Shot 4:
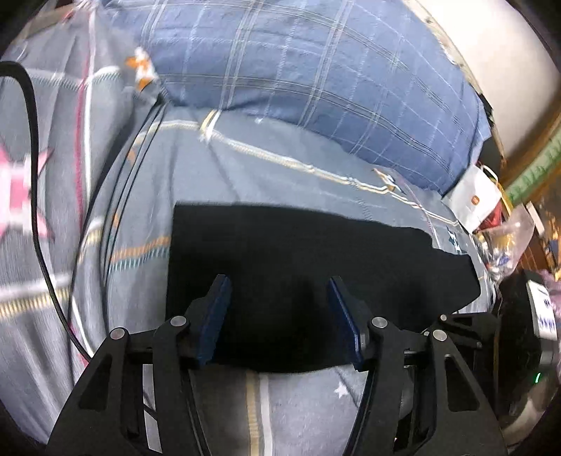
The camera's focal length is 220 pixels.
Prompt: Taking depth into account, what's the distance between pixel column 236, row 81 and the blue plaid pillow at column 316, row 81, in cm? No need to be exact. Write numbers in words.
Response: fourteen centimetres

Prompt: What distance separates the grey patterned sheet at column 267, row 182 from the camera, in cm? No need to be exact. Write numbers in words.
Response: twenty-four centimetres

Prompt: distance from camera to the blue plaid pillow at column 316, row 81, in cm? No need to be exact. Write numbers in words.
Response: thirty-two centimetres

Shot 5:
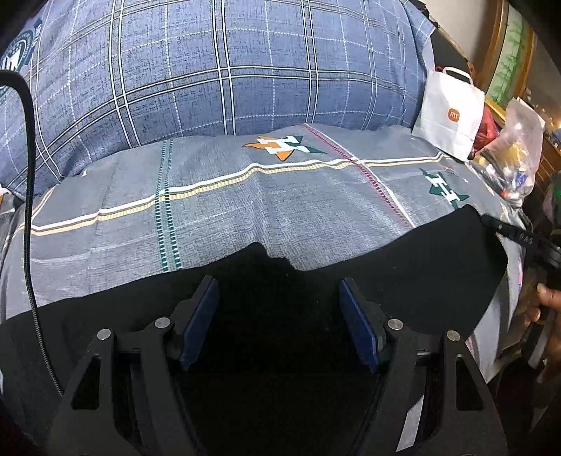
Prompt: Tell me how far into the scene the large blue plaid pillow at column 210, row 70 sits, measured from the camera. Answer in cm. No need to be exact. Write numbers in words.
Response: twenty-four centimetres

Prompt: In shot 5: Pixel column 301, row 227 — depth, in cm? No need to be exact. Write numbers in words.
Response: eighteen centimetres

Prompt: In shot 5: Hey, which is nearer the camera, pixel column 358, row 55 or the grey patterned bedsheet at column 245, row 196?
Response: the grey patterned bedsheet at column 245, row 196

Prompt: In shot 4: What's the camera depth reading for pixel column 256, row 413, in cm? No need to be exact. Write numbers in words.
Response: eleven centimetres

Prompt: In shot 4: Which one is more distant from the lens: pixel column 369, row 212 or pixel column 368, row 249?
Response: pixel column 369, row 212

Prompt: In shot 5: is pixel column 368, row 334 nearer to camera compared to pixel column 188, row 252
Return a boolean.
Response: true

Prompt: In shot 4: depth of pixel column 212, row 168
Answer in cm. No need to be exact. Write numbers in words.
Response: twenty-two centimetres

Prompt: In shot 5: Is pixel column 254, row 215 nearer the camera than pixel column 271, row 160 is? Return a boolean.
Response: true

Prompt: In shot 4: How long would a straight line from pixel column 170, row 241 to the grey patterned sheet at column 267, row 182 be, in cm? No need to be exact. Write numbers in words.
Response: twelve centimetres

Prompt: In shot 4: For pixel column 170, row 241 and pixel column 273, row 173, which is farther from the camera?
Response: pixel column 273, row 173

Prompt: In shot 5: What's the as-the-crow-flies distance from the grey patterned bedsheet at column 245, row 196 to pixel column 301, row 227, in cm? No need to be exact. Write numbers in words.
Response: six centimetres

